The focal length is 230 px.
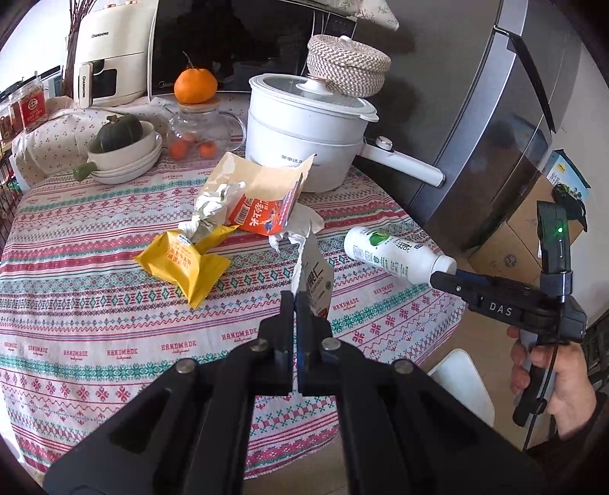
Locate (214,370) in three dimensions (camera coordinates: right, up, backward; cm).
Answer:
(-2.8, -4.6, -7.0)

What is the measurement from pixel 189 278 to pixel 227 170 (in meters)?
0.201

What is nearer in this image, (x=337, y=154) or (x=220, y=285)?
(x=220, y=285)

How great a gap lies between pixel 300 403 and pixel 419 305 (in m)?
0.226

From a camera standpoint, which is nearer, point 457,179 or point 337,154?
point 337,154

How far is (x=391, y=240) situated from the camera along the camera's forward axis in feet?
0.897

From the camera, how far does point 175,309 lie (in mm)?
237

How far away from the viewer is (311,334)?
0.088 meters

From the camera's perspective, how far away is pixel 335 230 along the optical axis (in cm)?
38.3

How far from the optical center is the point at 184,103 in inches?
13.36

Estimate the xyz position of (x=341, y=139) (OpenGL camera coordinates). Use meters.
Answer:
(0.074, 0.159, -0.341)

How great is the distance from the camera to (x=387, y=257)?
0.875ft

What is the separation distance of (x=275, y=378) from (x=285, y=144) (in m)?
0.337

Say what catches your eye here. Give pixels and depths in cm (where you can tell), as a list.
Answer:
- patterned cloth [95,305]
- glass jar [202,133]
- fridge [514,114]
- yellow wrapper [183,261]: 24.9 cm
- squash [120,133]: 30.7 cm
- white snack pouch [314,280]: 16.5 cm

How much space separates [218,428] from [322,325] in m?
0.064

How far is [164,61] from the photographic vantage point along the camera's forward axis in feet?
1.039

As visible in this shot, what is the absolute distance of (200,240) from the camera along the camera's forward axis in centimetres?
27.4

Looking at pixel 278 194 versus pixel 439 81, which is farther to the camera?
pixel 439 81
